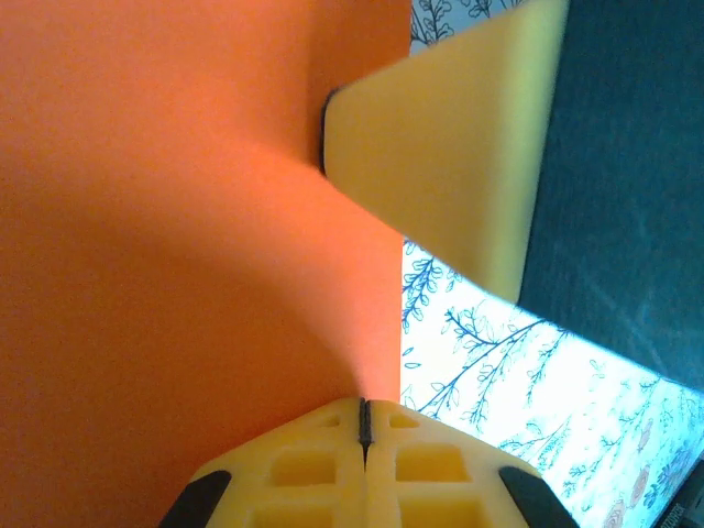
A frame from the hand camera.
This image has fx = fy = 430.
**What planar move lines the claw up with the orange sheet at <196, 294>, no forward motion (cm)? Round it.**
left by 3 centimeters, up by 4 centimeters

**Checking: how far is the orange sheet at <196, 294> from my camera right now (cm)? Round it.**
7 centimeters

